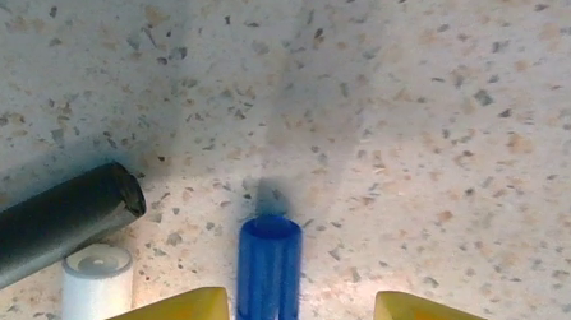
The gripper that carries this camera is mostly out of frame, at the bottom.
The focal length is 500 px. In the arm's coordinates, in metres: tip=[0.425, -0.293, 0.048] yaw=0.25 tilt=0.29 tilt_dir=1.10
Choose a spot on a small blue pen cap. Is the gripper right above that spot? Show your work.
Small blue pen cap: at (270, 263)
Going straight down, the gripper lands at: (283, 261)
Error right in the picture: about -0.003 m
Error up in the picture: about 0.000 m
Picture right, in the arm's axes = (cos(yaw), sin(yaw)) = (cos(0.25), sin(0.25)) = (0.969, 0.247)
Picture up, in the arm's axes = (-sin(yaw), cos(yaw)) = (-0.247, 0.969)
Move = error right * picture right + error up * picture up = -0.003 * (0.969, 0.247) + 0.000 * (-0.247, 0.969) = (-0.003, -0.001) m
New position = tip + move = (0.425, -0.293) + (-0.003, -0.001) = (0.422, -0.294) m
Distance to move = sqrt((-0.003)^2 + (-0.001)^2) = 0.003 m
Lined up (within 0.02 m)? 0.003 < 0.02, so yes
